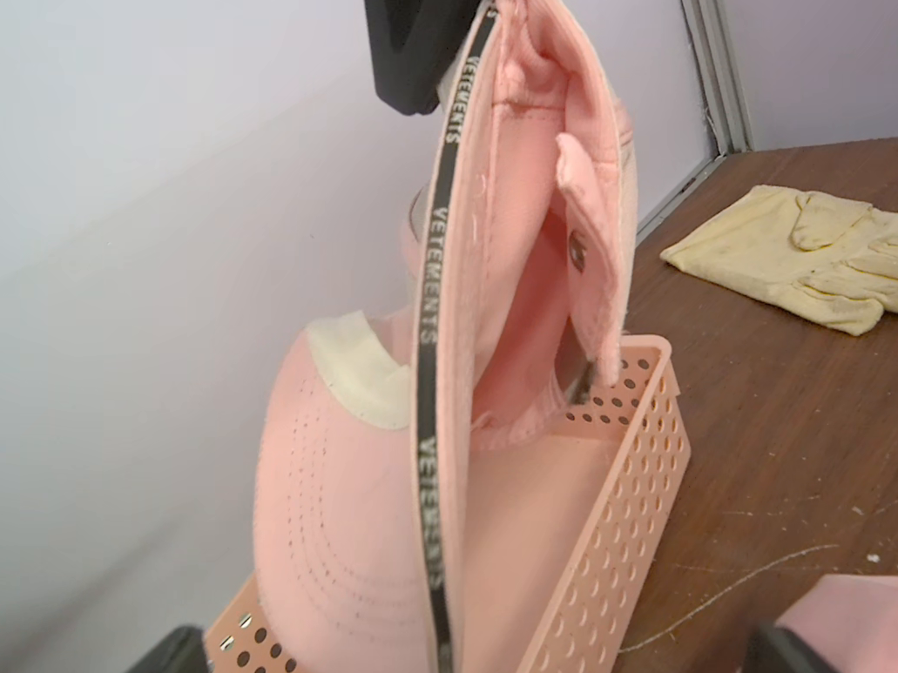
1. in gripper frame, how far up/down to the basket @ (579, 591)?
Down: 0.141 m
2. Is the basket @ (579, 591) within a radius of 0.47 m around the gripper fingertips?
Yes
